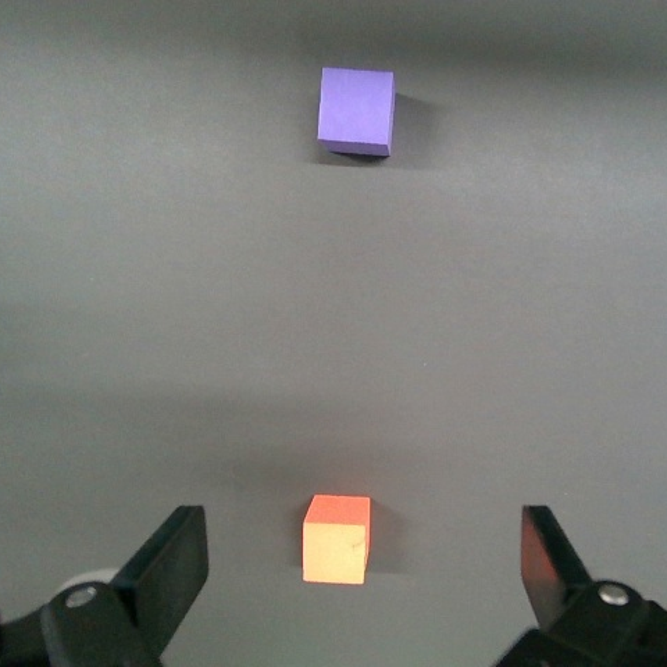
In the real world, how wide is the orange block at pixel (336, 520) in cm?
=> about 6.3 cm
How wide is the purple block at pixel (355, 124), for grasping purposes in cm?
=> about 6.3 cm
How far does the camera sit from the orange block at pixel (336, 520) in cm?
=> about 52.6 cm
